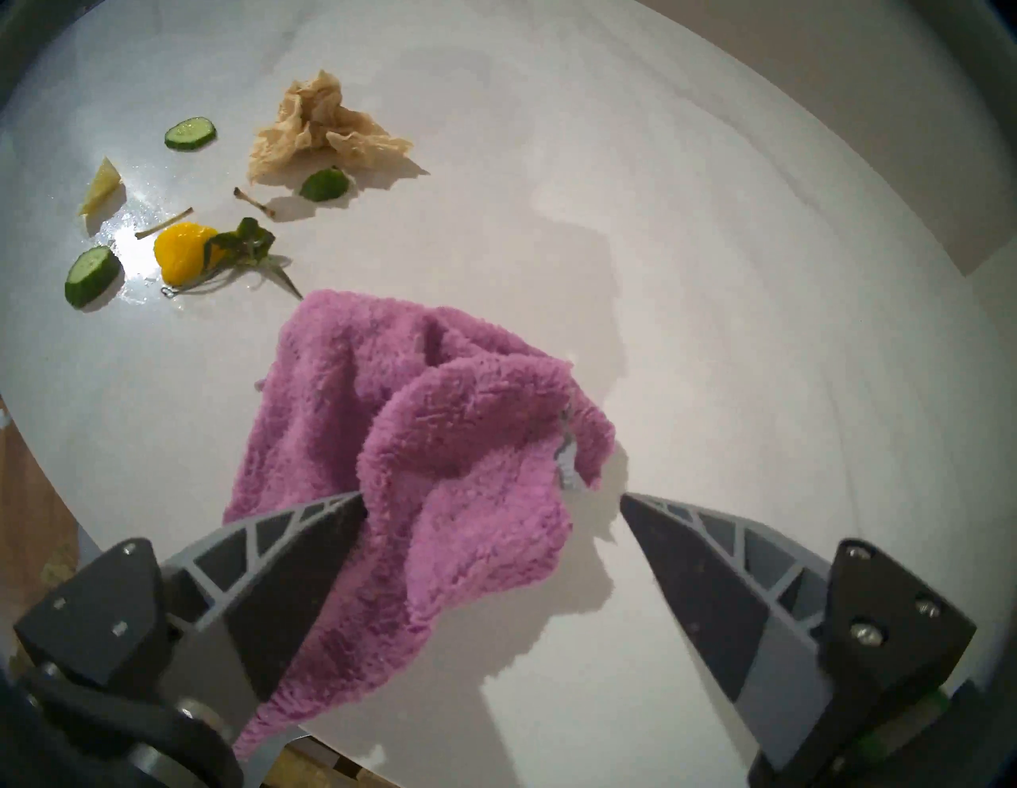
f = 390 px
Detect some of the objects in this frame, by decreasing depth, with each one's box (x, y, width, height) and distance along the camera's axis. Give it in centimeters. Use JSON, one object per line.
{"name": "cucumber slice", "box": [164, 117, 53, 34], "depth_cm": 17.1}
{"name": "crumpled beige paper", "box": [247, 70, 165, 112], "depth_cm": 16.7}
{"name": "green leaf", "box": [250, 230, 26, 32], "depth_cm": 15.0}
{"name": "green herb sprig", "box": [162, 217, 141, 83], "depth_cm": 14.8}
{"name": "green leaf", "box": [236, 217, 29, 24], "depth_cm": 14.7}
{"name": "green leaf", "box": [203, 232, 41, 39], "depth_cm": 14.5}
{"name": "yellow tomato", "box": [154, 222, 70, 64], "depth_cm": 13.8}

